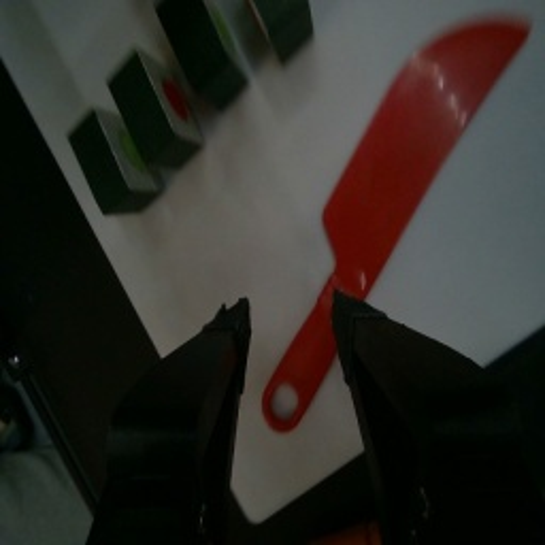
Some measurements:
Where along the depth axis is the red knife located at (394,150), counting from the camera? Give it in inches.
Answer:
It's roughly 7 inches from the lens.
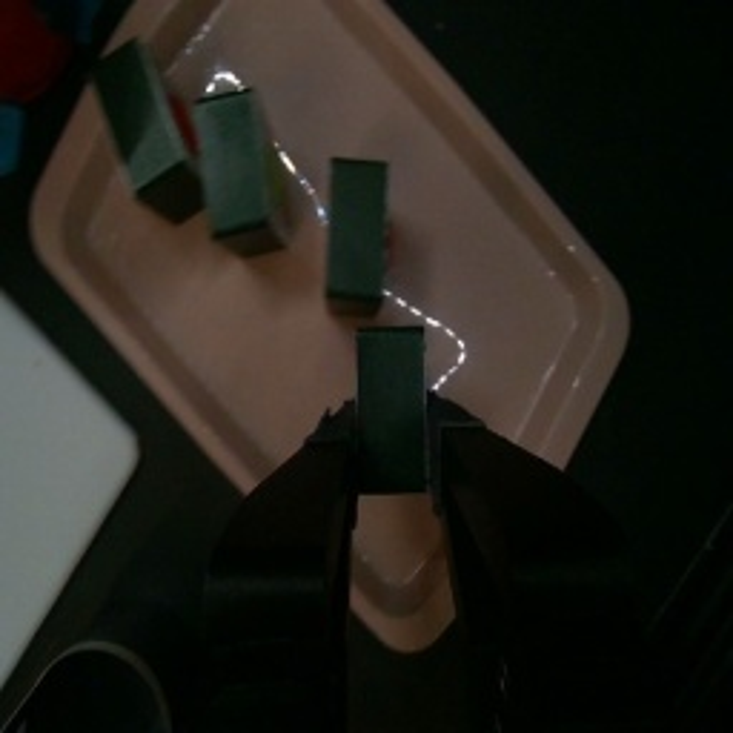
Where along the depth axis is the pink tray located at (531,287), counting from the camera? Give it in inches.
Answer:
It's roughly 7 inches from the lens.
